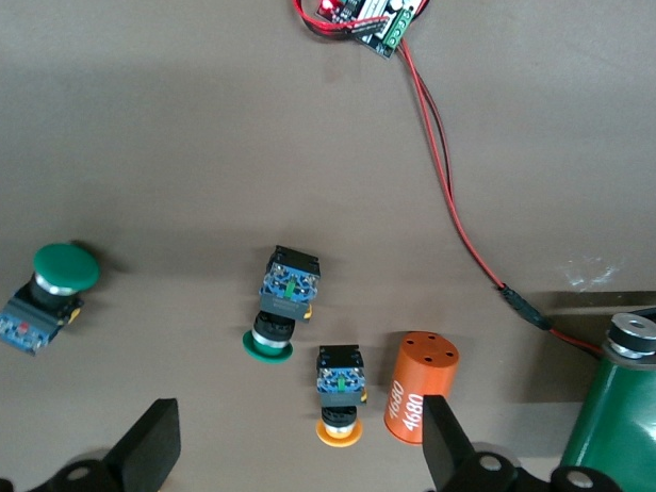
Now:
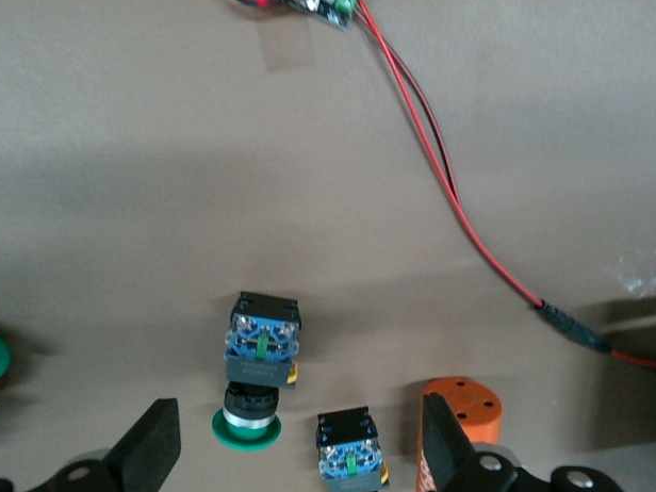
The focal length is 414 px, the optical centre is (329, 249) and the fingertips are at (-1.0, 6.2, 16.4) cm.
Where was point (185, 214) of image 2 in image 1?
[244, 181]
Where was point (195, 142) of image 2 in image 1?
[259, 127]
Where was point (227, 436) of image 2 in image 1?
[253, 349]
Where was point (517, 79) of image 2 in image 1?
[513, 113]
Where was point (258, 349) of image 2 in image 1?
[287, 290]
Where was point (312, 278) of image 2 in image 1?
[331, 242]
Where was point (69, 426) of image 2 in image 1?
[133, 328]
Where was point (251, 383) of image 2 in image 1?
[277, 314]
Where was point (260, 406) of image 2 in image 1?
[281, 332]
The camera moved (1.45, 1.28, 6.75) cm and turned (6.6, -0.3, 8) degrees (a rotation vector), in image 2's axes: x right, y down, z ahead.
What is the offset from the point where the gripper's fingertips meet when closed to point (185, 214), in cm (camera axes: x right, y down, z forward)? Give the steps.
Match in image 1: (244, 181)
Lens distortion: small
Without the rotation = (244, 181) rotated by (-6.6, 0.3, -8) degrees = (242, 241)
Parallax in x = 242 - 185 = 57 px
Pixels from centre = 242 - 329 = -87 px
Depth = (focal length · move right - pixels from centre · move ahead) / parallax = (414 · 1.45 - (-87) · 6.75) / 57 = (600.3 - (-587.25)) / 57 = 1187.55 / 57 = 20.8 cm
Right of the camera = (x - centre x) · depth / focal length = (185 - 329) · 20.8 / 414 = -7.2 cm
Down from the camera = (y - centre y) · depth / focal length = (214 - 249) · 20.8 / 414 = -1.8 cm
From the fingertips = (right, down, depth) - fingertips = (-7.2, -1.8, 20.8) - (-1.0, 6.2, 16.4) = (-6.2, -8.0, 4.4) cm
Between the fingers? no
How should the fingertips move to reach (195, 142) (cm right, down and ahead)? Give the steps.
Match in image 1: (259, 127)
Lens distortion: small
Without the rotation = (259, 127) rotated by (-6.6, 0.3, -8) degrees = (250, 188)
Parallax in x = 250 - 195 = 55 px
Pixels from centre = 250 - 329 = -79 px
Depth = (focal length · move right - pixels from centre · move ahead) / parallax = (414 · 1.45 - (-79) · 6.75) / 55 = (600.3 - (-533.25)) / 55 = 1133.55 / 55 = 20.6 cm
Right of the camera = (x - centre x) · depth / focal length = (195 - 329) · 20.6 / 414 = -6.7 cm
Down from the camera = (y - centre y) · depth / focal length = (142 - 249) · 20.6 / 414 = -5.3 cm
From the fingertips = (right, down, depth) - fingertips = (-6.7, -5.3, 20.6) - (-1.0, 6.2, 16.4) = (-5.7, -11.5, 4.2) cm
Between the fingers? no
